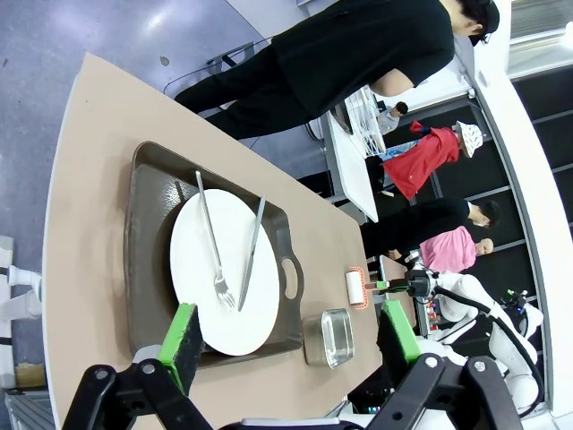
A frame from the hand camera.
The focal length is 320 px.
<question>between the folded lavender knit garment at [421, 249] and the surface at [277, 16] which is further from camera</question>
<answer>no folded lavender knit garment in view</answer>
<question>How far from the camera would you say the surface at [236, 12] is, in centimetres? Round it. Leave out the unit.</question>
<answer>295</answer>
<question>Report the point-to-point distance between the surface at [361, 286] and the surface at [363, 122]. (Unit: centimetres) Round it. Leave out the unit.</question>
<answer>142</answer>
